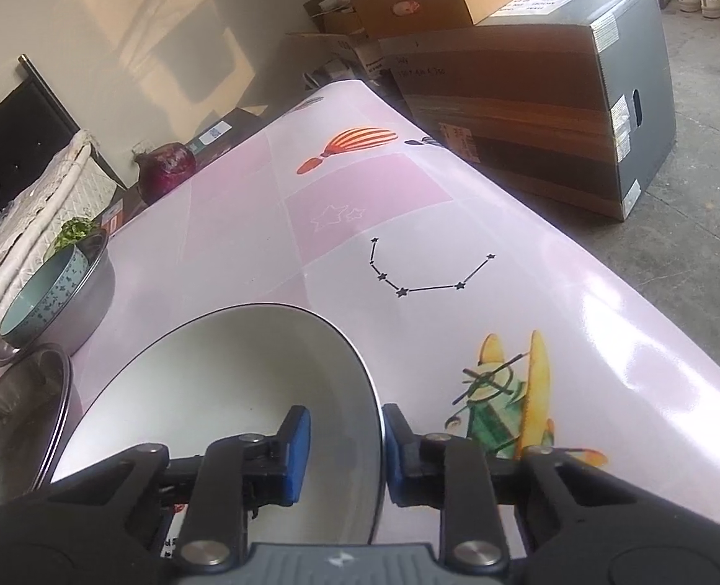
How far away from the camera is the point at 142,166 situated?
614 mm

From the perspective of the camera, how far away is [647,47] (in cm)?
68.6

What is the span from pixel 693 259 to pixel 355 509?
33.09 inches

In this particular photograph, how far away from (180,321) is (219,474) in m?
0.24

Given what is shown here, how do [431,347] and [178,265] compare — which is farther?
[178,265]

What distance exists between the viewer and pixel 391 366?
0.19 meters

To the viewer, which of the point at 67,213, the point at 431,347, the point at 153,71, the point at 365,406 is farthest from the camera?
the point at 153,71

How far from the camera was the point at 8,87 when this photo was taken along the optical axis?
1.36 metres

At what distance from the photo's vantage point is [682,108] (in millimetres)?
961

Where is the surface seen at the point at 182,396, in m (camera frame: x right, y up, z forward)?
(-0.081, -0.047, 0.197)

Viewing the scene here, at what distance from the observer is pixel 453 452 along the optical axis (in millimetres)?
90

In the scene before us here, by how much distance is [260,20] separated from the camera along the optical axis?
161.5 cm

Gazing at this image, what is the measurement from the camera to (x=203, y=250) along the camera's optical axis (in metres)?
0.36

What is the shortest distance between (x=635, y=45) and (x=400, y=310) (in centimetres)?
81.7

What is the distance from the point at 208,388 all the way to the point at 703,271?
2.714 feet

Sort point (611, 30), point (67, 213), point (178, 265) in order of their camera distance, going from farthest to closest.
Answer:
point (67, 213)
point (611, 30)
point (178, 265)

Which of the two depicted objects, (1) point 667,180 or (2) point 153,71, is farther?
(2) point 153,71

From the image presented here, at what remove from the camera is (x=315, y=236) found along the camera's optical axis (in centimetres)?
29.2

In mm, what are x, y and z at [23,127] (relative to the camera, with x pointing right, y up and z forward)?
(-1382, 702, 1456)

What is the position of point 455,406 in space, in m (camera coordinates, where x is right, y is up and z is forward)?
(0.036, -0.042, 0.166)

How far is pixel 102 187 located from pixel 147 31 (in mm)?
658

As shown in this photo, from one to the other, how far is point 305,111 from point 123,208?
1.641 feet
